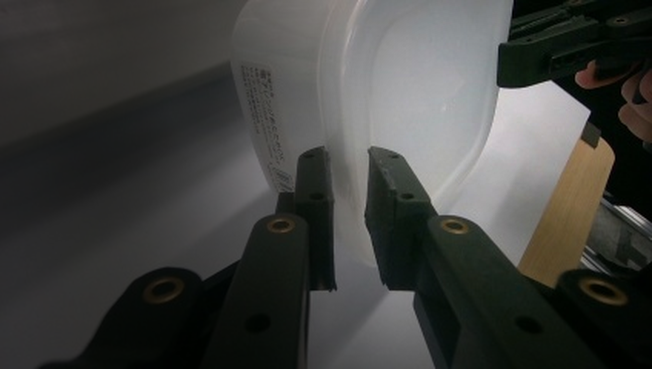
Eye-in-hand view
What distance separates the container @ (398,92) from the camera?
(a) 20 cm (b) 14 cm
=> (b)
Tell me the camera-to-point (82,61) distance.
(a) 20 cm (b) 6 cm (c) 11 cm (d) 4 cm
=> (a)
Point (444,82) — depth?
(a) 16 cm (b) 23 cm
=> (a)
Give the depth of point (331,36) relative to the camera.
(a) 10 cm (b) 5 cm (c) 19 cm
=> (a)
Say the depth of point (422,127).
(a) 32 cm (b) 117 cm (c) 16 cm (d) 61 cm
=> (c)
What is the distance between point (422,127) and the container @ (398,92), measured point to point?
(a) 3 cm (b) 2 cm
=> (a)
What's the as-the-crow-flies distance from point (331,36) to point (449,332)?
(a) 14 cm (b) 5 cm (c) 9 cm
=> (c)
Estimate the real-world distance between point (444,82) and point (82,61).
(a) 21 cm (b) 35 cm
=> (a)
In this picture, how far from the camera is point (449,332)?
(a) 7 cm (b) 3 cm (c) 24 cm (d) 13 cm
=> (a)
